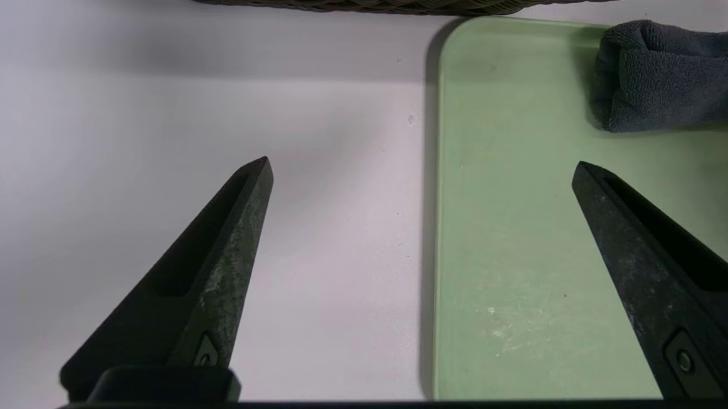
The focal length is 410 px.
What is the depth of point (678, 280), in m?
0.077
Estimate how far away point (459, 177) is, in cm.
26.6
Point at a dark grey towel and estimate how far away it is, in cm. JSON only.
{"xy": [682, 77], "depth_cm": 22.9}
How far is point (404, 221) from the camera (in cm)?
26.3
